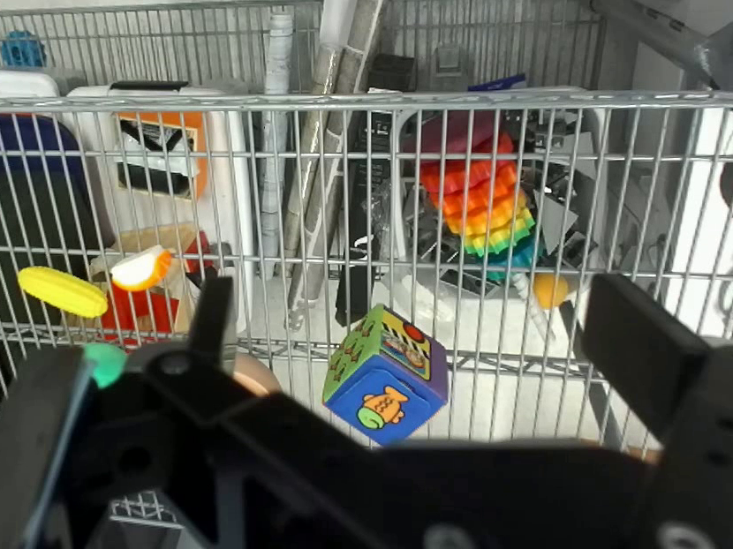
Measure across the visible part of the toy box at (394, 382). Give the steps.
Actual size: about 9.7 cm
Opposite edges: (340, 345), (435, 411)
Apparent size = sqrt((435 - 340)^2 + (411 - 345)^2) = 116 px
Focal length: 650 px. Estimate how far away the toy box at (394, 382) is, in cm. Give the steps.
Depth = focal length * actual size / apparent size = 650 * 9.7 / 116 = 54.4 cm
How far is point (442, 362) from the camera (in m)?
0.561
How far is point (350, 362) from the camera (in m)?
0.534
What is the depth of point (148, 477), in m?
0.115
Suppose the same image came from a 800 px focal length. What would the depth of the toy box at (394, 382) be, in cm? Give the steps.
Depth = focal length * actual size / apparent size = 800 * 9.7 / 116 = 66.9 cm
